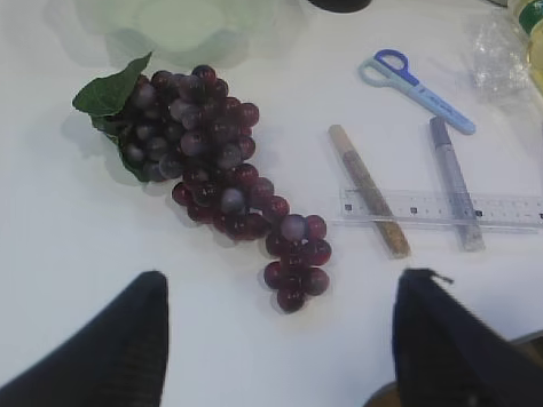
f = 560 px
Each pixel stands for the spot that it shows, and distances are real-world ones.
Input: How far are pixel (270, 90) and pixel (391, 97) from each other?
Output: 11.3 cm.
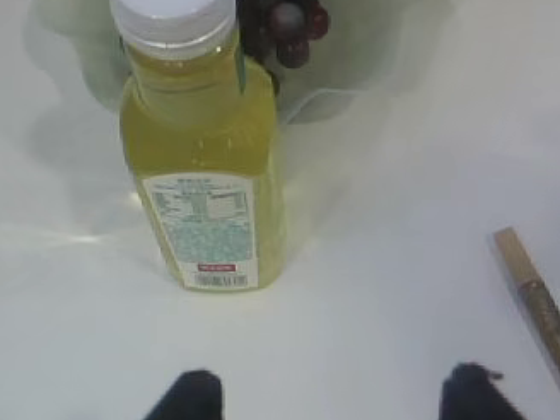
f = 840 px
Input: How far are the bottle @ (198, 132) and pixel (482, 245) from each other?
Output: 19.4 cm.
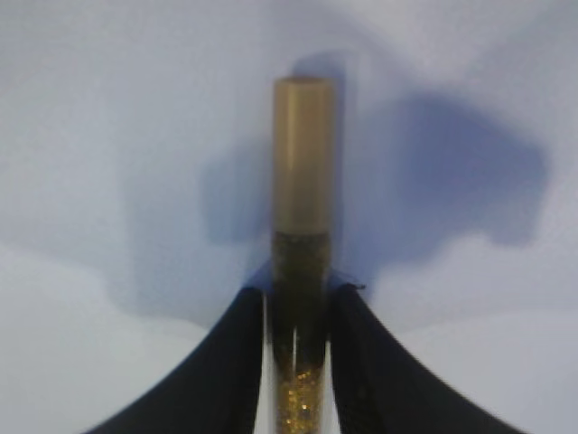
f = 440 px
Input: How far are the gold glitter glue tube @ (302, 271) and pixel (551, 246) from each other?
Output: 6.2 cm.
